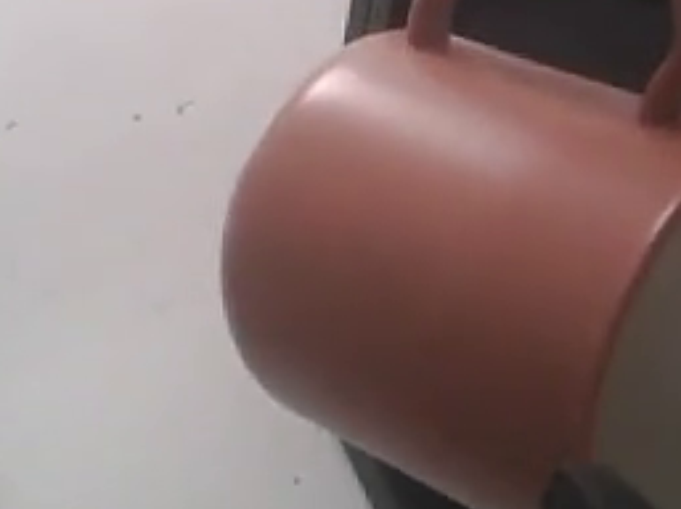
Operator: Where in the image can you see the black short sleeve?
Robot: I don't see a black short sleeve.
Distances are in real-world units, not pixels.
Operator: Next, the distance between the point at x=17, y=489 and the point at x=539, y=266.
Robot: I'd say 280 mm.
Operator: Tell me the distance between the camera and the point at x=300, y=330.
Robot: I'd estimate 246 mm.
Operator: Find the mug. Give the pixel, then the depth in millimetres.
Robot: x=486, y=287, 220 mm
